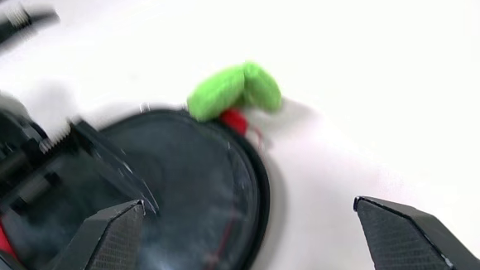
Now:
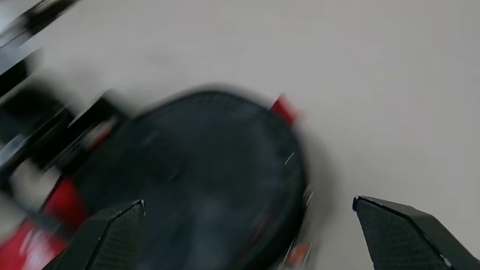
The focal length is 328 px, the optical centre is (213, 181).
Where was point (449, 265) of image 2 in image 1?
on the gripper
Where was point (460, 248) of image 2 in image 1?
on the gripper
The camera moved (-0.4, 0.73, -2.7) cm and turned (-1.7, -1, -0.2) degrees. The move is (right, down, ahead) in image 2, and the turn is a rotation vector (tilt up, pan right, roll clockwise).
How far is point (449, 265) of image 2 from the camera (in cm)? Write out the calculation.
In image 1: it moves with the camera, so can't triangulate
Depth by eye: about 6.4 cm
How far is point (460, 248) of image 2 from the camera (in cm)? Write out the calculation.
In image 1: it moves with the camera, so can't triangulate
Depth by eye: about 6.9 cm
